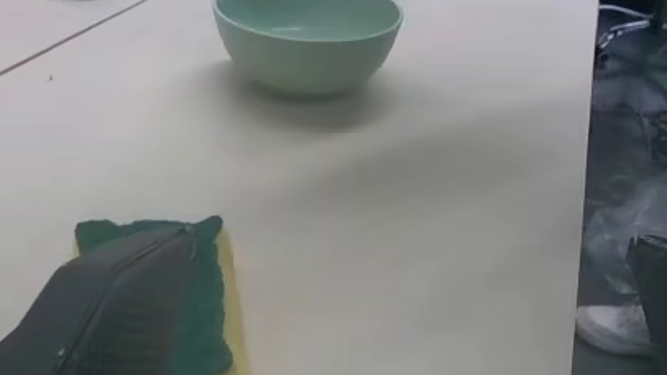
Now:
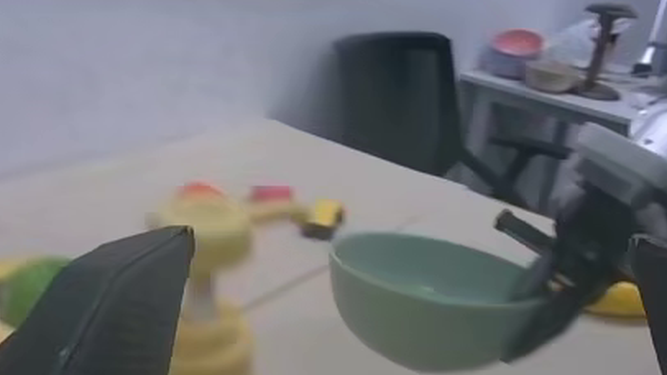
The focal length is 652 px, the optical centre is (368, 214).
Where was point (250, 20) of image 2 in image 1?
out of view
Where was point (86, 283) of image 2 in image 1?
on the gripper
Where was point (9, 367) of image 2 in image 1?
on the gripper
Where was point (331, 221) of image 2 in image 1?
out of view
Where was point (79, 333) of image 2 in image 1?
on the gripper
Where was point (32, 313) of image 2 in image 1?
on the gripper
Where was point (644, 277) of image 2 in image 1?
on the gripper
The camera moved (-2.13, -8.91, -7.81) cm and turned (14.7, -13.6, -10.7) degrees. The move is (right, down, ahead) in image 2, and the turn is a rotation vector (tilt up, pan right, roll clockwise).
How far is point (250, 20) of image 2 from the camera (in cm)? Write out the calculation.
Match in image 1: out of view, so can't triangulate
Depth ≈ 95.6 cm
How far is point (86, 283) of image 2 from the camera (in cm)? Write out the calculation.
Match in image 1: it moves with the camera, so can't triangulate
Depth ≈ 7.2 cm
